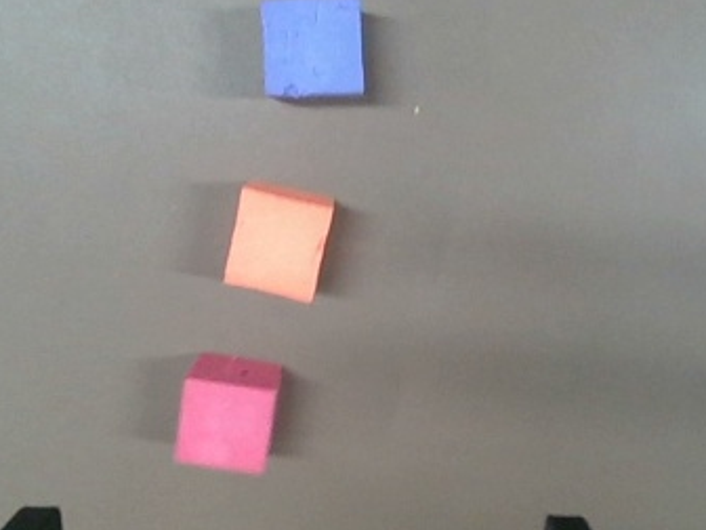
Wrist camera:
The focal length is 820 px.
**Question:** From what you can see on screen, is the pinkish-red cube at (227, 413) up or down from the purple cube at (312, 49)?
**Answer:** Down.

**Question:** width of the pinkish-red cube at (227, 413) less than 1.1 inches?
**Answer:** No.

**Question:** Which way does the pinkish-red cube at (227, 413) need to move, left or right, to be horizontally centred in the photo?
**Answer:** Right.

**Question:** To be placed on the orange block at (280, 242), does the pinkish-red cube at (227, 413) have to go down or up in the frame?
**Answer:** Up.

